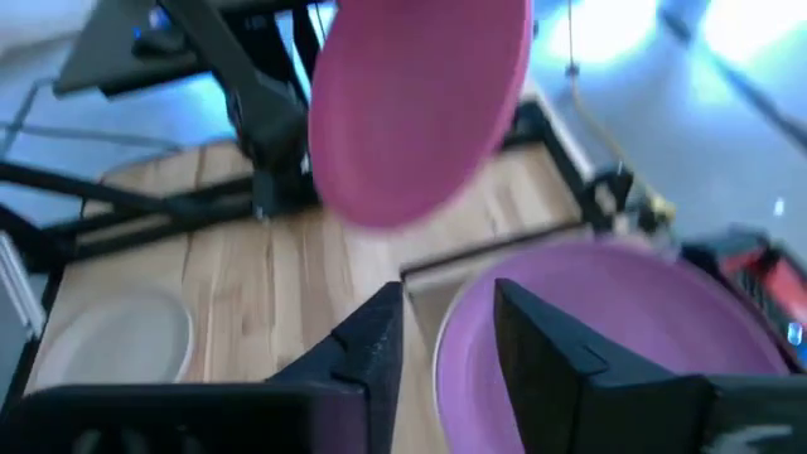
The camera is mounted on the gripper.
how much do we shift the wrist sideways to center the fingers on the purple plate at pixel (643, 298) Right 15.5 cm
The purple plate at pixel (643, 298): how far in front of the fingers, along the direction the hand points? 16.0 cm
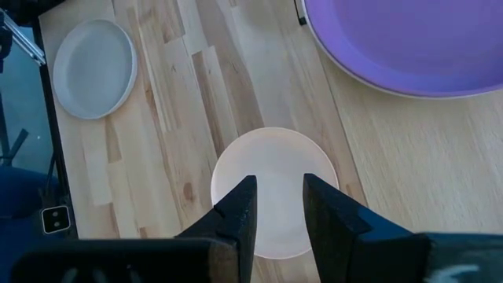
how much do we shift the wrist sideways to center the fingers on the purple plate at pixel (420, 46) Right 12.1 cm
The purple plate: how far in front of the fingers, along the direction the hand points? 12.4 cm
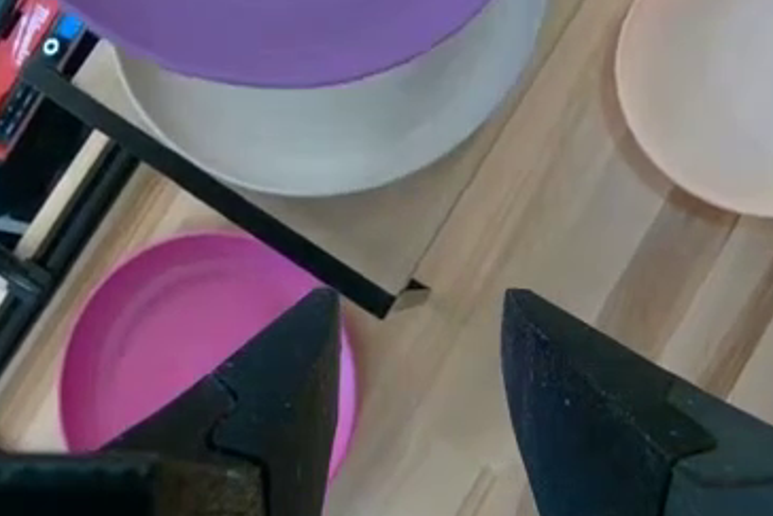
how much do we shift the wrist sideways to center the fingers on the pink plate at pixel (204, 287) Left 12.1 cm
The pink plate at pixel (204, 287): how far in front of the fingers, along the direction the hand points? 31.8 cm
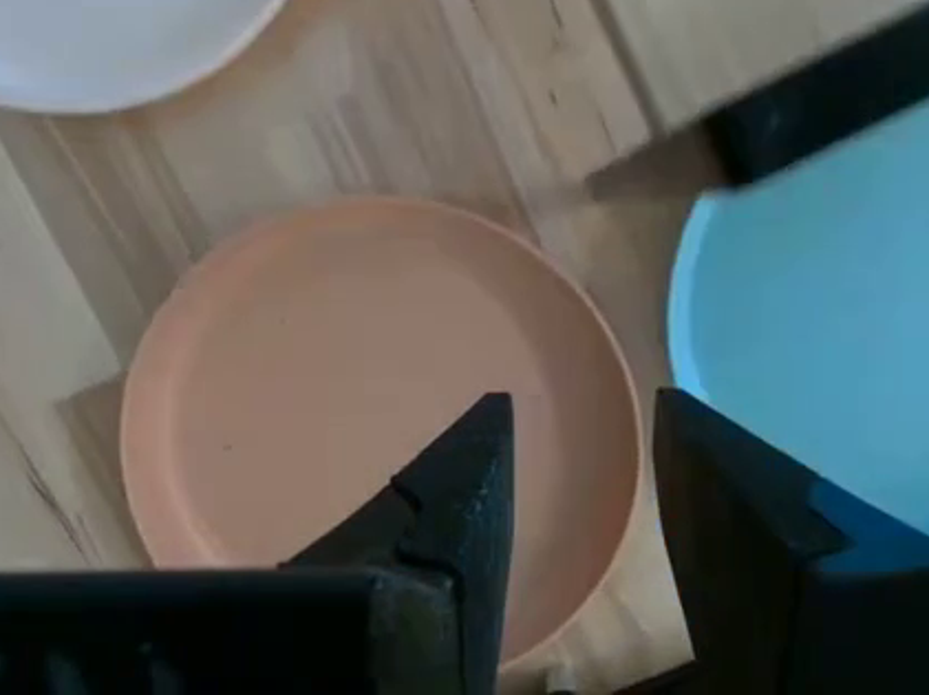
how much do we shift the wrist sideways to center the fingers on the tan plate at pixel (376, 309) Left 6.5 cm
The tan plate: how far in front of the fingers, along the direction the hand points? 15.7 cm
